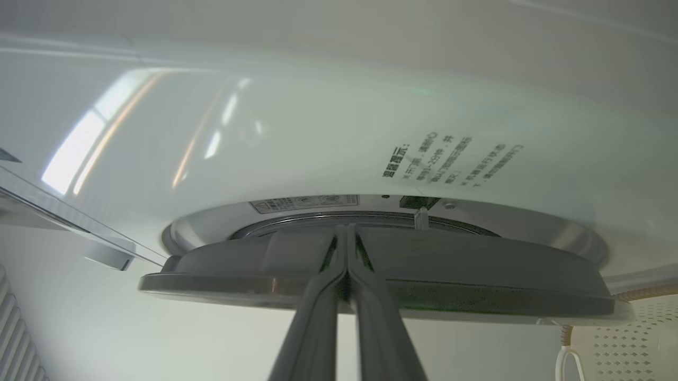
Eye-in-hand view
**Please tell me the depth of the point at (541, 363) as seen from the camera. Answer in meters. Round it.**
0.61 meters.

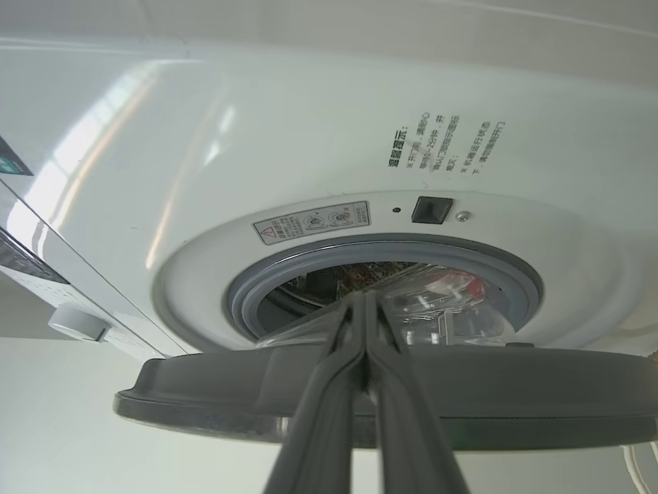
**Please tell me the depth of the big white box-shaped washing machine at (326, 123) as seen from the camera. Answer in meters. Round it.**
0.13 meters.

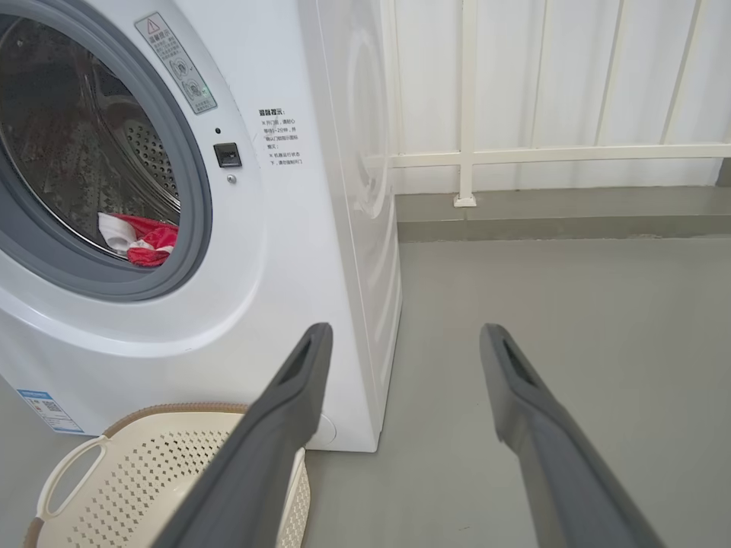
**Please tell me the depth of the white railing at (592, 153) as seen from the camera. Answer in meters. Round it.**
1.06 meters.

